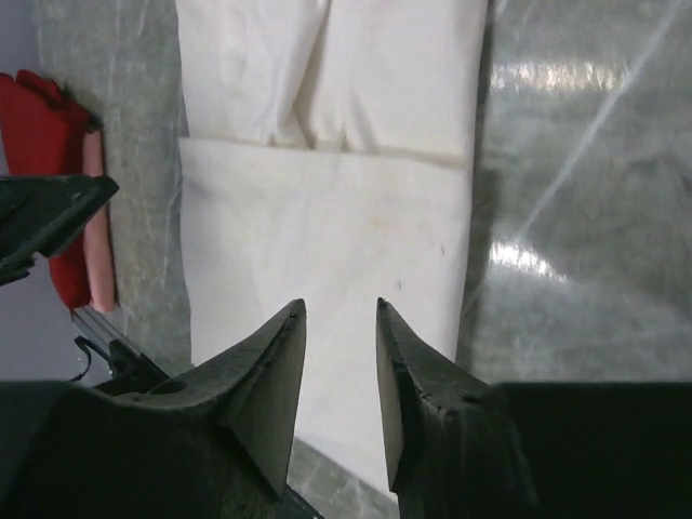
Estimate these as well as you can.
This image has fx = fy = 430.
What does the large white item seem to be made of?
Fabric
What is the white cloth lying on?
The white cloth is on a shiny gray surface.
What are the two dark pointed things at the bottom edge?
Gripper fingers
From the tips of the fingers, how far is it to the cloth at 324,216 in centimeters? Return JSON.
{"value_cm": 10}
